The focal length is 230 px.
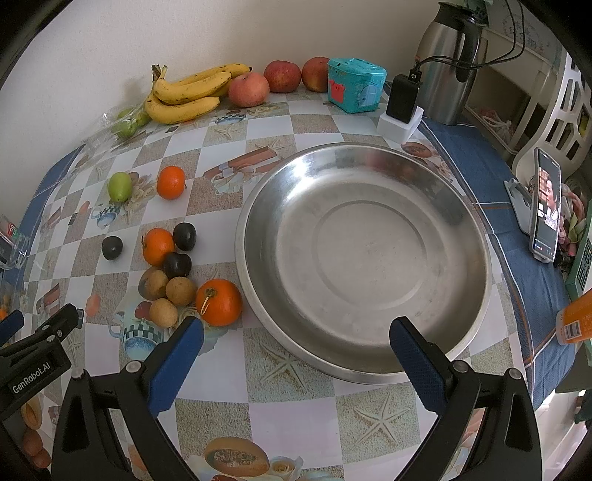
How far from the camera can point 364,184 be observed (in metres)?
0.237

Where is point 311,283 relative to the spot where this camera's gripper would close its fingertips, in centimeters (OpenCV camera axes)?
(1.3, -1.2, 6.0)

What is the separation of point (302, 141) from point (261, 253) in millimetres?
180

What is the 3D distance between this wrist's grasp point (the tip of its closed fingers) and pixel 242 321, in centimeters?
6.7

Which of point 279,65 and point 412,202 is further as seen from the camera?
point 279,65

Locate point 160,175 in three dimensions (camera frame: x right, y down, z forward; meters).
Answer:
(-0.155, -0.091, 0.217)

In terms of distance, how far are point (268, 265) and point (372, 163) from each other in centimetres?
16.5

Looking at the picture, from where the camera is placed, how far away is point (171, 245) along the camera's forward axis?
0.621 feet

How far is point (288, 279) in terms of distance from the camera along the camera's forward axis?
0.616 ft

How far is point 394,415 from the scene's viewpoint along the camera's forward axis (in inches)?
5.29

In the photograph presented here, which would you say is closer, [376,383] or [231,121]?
[376,383]

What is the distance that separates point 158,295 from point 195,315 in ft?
0.129

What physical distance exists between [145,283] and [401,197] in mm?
289

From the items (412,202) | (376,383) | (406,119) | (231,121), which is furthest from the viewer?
(231,121)

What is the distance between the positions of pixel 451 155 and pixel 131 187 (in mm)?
483

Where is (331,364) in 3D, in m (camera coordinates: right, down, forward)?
(0.023, 0.068, 0.128)

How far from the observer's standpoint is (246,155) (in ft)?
0.877

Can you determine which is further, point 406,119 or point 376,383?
point 406,119

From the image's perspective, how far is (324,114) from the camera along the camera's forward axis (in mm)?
312

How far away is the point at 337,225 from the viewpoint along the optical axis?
216mm

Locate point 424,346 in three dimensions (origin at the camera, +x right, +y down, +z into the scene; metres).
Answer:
(0.053, 0.037, 0.076)

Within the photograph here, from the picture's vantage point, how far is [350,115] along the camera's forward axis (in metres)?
0.314

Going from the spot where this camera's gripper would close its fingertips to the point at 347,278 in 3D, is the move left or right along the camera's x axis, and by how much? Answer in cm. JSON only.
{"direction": "right", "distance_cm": 4.4}

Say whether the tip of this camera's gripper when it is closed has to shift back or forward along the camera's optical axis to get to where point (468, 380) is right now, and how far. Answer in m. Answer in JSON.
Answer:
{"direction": "back", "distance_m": 0.077}

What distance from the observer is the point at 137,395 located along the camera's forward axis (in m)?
0.048

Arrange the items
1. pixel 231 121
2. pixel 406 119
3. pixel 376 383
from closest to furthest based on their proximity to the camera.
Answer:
pixel 376 383, pixel 406 119, pixel 231 121

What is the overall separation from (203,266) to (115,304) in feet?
0.380
